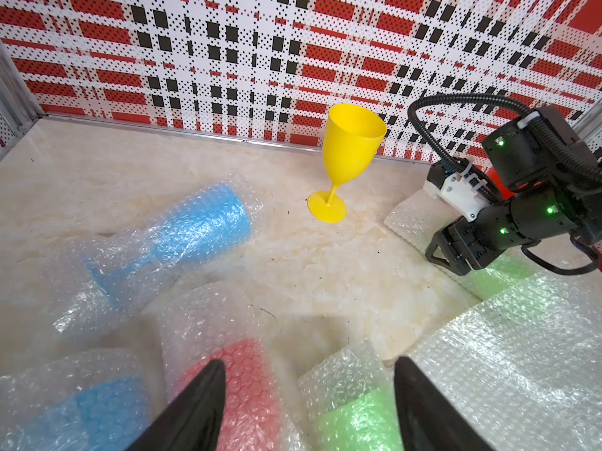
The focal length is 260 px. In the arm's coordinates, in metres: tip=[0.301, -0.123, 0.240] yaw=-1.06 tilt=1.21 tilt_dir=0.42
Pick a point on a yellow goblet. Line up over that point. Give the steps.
Yellow goblet: at (356, 118)
Spot straight below the gripper: (264, 425)
Error right in the picture ≈ 0.091 m
Error up in the picture ≈ 0.349 m
Picture right, in the arm's axes = (cos(yaw), sin(yaw)) = (cos(-1.06), sin(-1.06)) = (0.489, -0.872)
Picture up, in the arm's axes = (-sin(yaw), cos(yaw)) = (0.872, 0.489)
Move = error right × picture right + error up × picture up = 0.091 × (0.489, -0.872) + 0.349 × (0.872, 0.489) = (0.349, 0.091) m
Goal = tip + move = (0.301, -0.123) + (0.349, 0.091) = (0.650, -0.032) m
Distance to move = √(0.349² + 0.091²) = 0.361 m
Lined up already (within 0.02 m)? 0.361 ≥ 0.02, so no
